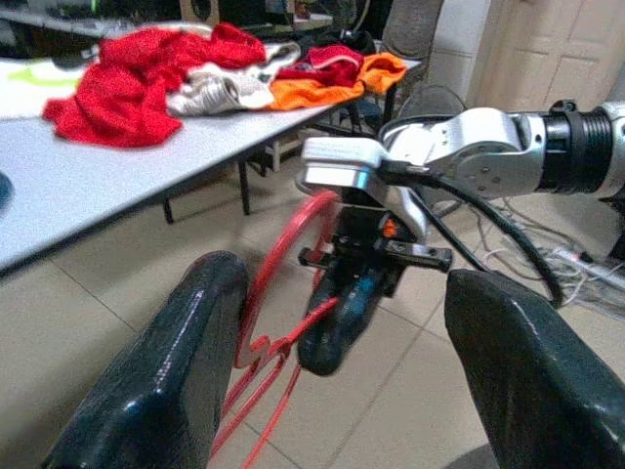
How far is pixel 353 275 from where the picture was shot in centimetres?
24.3

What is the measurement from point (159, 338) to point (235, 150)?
48.6 centimetres

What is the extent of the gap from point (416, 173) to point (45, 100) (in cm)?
68.6

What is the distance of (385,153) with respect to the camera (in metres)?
0.20

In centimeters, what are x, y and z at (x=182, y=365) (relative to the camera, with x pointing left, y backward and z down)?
(2.1, -6.1, 2.0)

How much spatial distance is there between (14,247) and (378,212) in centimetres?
31.5

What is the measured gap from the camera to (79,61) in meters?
0.78

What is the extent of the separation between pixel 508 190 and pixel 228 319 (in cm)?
25.4

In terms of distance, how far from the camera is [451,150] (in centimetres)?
26.4

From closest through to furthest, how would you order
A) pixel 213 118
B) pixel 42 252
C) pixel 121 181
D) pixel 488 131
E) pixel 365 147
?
pixel 365 147, pixel 488 131, pixel 42 252, pixel 121 181, pixel 213 118

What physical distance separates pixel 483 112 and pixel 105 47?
708mm

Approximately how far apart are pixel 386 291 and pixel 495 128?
0.13m

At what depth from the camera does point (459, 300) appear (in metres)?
0.10

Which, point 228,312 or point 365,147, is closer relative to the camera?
point 228,312

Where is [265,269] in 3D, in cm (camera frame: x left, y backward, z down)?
(1.4, -10.5, 0.9)

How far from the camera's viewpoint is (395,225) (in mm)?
243

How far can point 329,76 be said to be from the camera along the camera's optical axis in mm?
804

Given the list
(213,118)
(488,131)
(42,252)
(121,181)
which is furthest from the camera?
(213,118)

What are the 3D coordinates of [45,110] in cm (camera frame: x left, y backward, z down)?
(40.6, -58.0, -18.4)

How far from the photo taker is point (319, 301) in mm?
232

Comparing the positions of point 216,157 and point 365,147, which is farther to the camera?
point 216,157

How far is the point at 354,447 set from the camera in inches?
34.76

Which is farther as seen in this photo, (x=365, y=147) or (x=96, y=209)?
(x=96, y=209)
